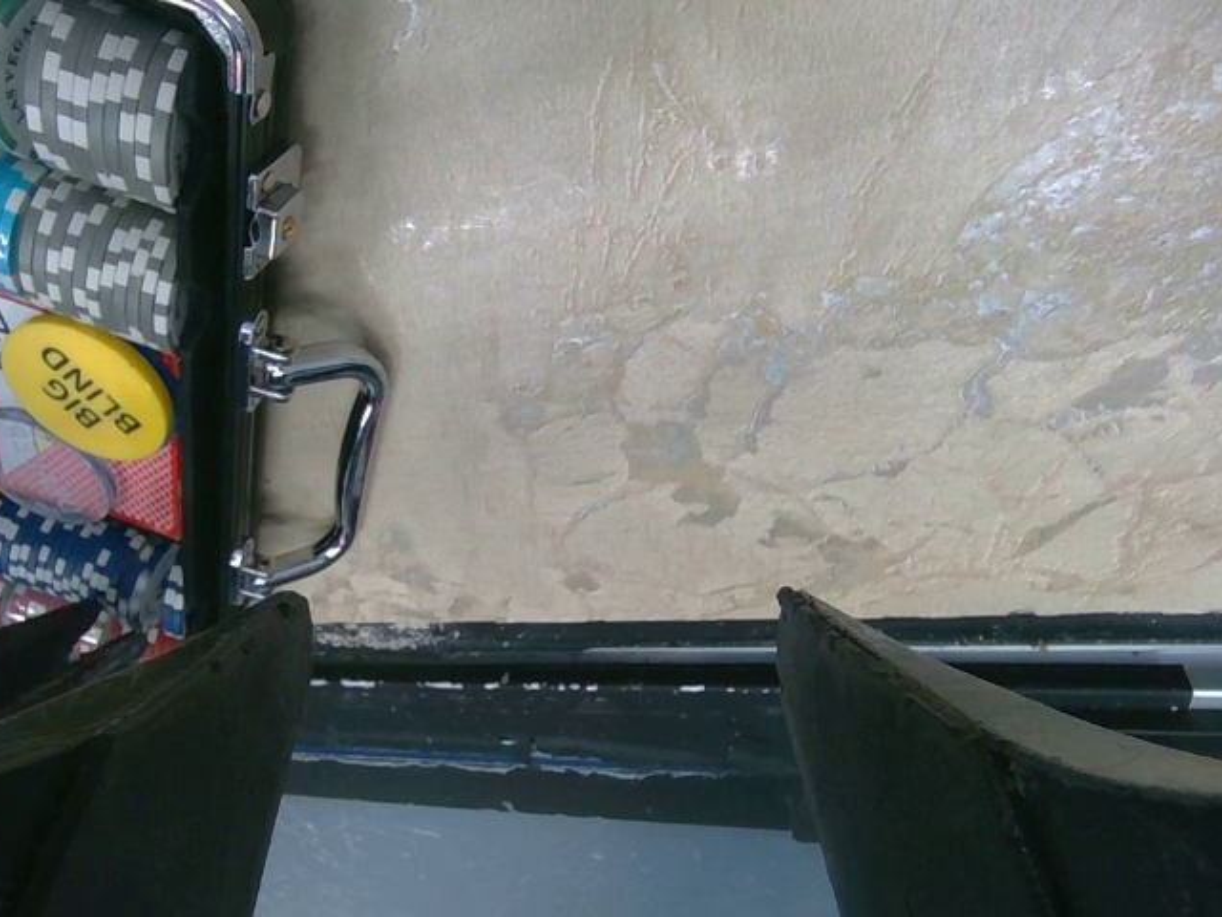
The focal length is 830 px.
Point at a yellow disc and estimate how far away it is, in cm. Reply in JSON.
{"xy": [88, 386], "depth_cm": 23.6}
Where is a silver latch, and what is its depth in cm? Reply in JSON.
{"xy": [275, 199], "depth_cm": 19.7}
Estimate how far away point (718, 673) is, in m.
0.340
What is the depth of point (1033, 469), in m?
0.241
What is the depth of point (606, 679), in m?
0.356
